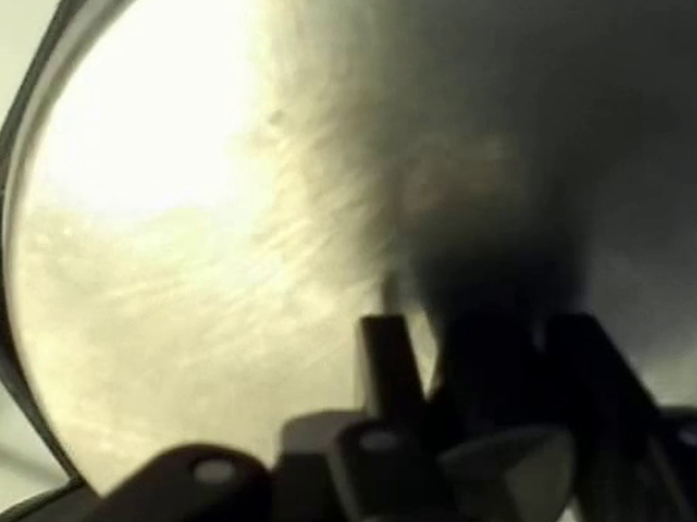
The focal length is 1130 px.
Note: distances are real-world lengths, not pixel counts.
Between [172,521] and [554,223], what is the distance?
0.08 meters

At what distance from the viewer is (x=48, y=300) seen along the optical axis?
0.560ft

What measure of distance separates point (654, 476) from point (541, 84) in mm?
55

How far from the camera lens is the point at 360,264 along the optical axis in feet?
0.55

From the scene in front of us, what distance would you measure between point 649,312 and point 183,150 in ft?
0.24

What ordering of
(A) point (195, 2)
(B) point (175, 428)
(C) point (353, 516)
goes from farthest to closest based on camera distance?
(B) point (175, 428)
(A) point (195, 2)
(C) point (353, 516)

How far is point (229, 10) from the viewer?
14.6 cm

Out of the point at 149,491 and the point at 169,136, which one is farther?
the point at 169,136

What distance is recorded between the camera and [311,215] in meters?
0.16

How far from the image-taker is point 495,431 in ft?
0.47

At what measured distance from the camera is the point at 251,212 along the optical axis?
16.2 cm

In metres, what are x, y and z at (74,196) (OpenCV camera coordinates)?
(-0.039, -0.009, 0.160)

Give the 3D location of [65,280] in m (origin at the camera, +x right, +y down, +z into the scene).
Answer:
(-0.043, 0.003, 0.168)

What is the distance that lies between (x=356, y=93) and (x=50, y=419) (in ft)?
0.25

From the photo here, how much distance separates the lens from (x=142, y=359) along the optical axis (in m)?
0.18

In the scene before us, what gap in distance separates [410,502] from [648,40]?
0.236 ft

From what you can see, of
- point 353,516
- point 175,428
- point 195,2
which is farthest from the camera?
point 175,428

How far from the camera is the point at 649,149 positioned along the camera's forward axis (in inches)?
6.27

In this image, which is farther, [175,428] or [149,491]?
[175,428]

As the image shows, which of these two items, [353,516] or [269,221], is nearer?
[353,516]

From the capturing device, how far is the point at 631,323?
17.4cm

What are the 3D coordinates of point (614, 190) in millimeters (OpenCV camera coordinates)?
(37, -10, 162)

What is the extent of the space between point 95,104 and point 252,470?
5.9cm
